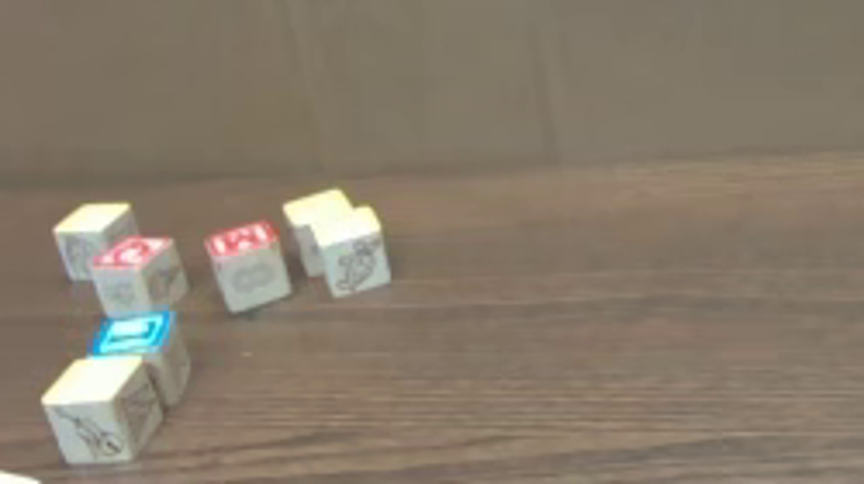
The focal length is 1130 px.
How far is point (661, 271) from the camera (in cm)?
52.8
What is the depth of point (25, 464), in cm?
44.7
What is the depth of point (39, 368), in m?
0.519
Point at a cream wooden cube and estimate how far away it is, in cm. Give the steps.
Pixel: (101, 409)
Endpoints: (85, 362), (123, 462)
Size in pixels = sqrt((123 - 85)^2 + (462 - 362)^2) = 107 px
True size: about 4.3 cm
Depth = focal length * true size / size in pixels = 1130 * 4.3 / 107 = 45.4 cm
